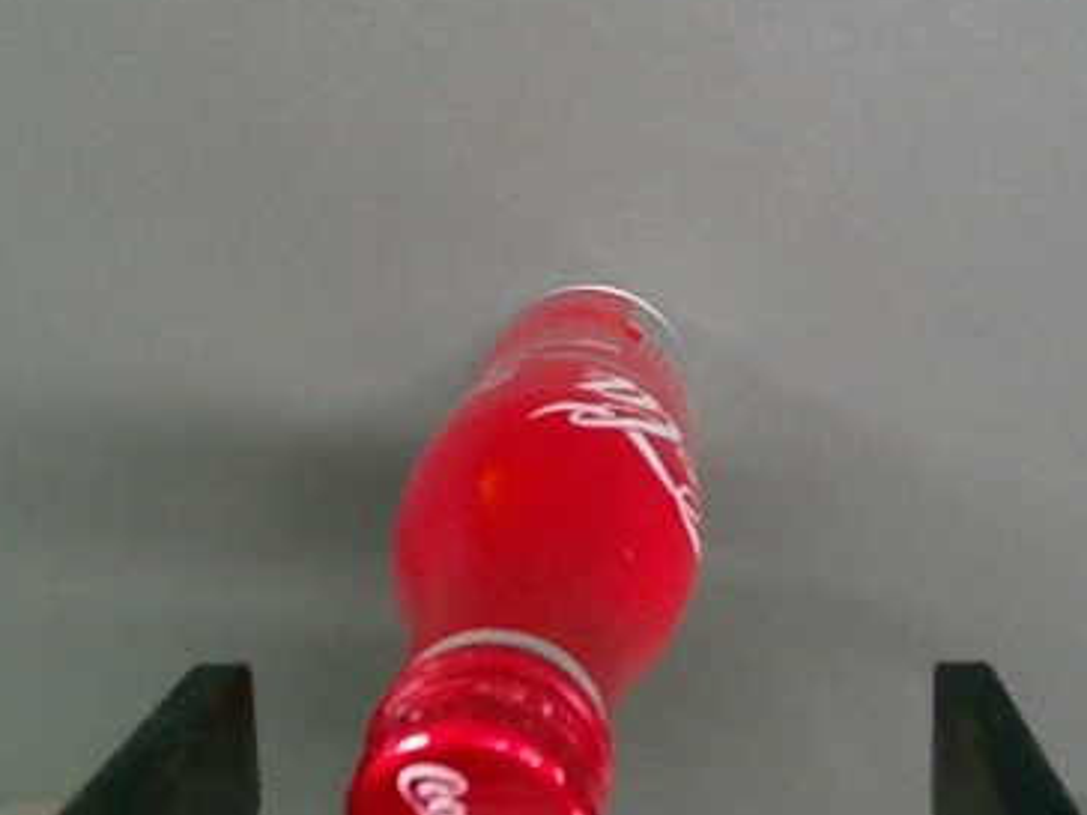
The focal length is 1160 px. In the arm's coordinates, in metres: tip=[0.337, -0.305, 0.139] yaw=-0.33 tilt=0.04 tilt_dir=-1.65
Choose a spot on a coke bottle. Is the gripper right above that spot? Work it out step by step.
Coke bottle: pixel (550, 511)
Where the gripper would land: (581, 685)
Offset right in the image ≈ -0.006 m
Offset up in the image ≈ 0.019 m
Image right, in the arm's axes = (cos(yaw), sin(yaw)) = (cos(-0.33), sin(-0.33)) = (0.946, -0.324)
Image up, in the arm's axes = (-sin(yaw), cos(yaw)) = (0.324, 0.946)
Move = offset right · image right + offset up · image up = -0.006 · (0.946, -0.324) + 0.019 · (0.324, 0.946) = (0.000, 0.020) m
Target = tip + move = (0.337, -0.305) + (0.000, 0.020) = (0.337, -0.285) m
Length of the move = √(0.000² + 0.020²) = 0.02000 m
Lined up (within 0.02 m)? 0.02000 ≥ 0.02, so no
